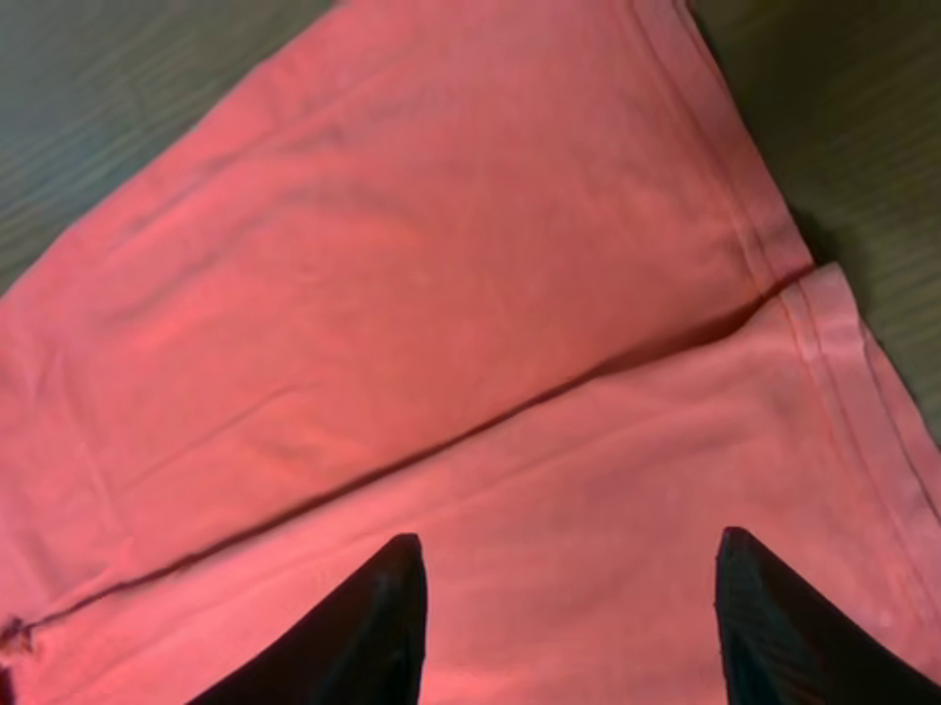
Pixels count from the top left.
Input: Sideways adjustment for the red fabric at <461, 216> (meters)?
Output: That's 0.041 meters to the left.
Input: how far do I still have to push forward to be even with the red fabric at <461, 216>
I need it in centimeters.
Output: 17.1 centimeters.
